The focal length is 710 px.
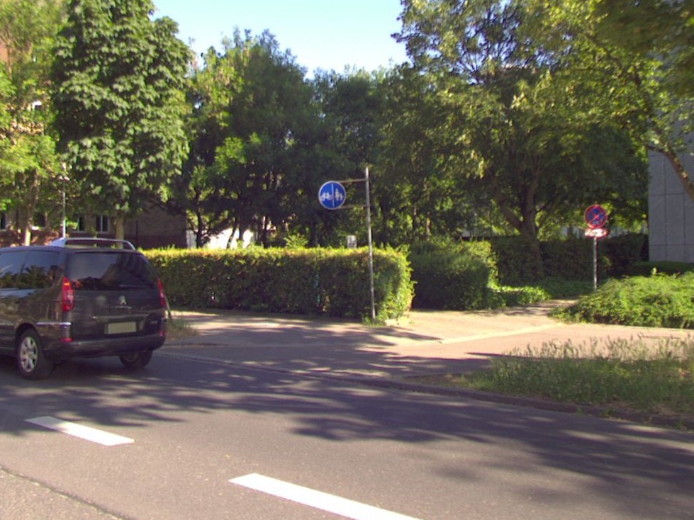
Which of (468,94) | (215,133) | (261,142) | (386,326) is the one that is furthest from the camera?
(215,133)

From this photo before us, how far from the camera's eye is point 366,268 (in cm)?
1565

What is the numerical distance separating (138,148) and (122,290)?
6.05m

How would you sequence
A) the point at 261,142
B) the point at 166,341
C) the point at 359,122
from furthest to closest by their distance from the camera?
1. the point at 359,122
2. the point at 261,142
3. the point at 166,341

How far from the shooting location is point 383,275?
15.6 m

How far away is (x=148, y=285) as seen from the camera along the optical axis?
8.42 m

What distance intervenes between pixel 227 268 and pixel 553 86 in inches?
529

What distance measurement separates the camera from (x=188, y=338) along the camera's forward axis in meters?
8.88

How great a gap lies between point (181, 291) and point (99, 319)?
1.20 metres

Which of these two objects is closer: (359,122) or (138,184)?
(138,184)

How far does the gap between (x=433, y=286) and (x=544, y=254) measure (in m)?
9.64

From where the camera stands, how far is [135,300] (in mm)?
8340

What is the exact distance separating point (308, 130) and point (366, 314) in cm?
2648

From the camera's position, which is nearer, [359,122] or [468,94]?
[468,94]

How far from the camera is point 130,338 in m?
8.26

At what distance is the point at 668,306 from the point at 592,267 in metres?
13.7

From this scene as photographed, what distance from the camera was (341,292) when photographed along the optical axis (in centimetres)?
1587

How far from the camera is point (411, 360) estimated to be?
36.8 ft

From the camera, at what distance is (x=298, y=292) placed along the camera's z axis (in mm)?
16717

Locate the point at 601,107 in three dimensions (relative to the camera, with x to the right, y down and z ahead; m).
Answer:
(7.18, -4.22, 20.48)

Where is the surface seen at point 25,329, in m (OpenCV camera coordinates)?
(-4.12, 0.87, 8.82)

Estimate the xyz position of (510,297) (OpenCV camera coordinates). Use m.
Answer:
(4.96, 1.12, 22.13)

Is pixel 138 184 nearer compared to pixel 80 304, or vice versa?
pixel 80 304
